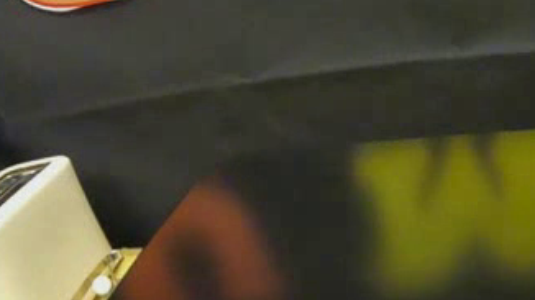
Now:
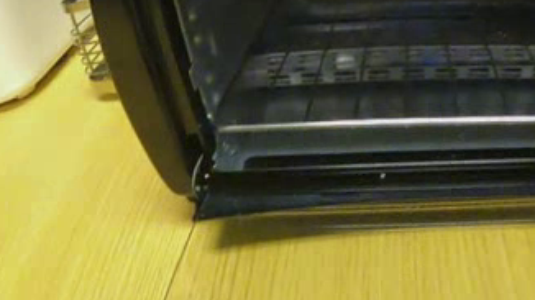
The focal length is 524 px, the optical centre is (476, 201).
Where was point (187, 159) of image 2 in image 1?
out of view
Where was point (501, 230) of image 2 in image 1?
out of view
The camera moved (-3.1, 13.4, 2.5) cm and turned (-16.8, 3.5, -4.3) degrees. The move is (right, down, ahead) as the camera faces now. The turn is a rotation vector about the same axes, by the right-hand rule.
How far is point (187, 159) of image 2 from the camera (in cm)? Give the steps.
In image 1: out of view, so can't triangulate
Estimated depth ≈ 23.1 cm
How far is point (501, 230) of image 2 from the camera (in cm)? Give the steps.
In image 1: out of view, so can't triangulate
Estimated depth ≈ 26.5 cm
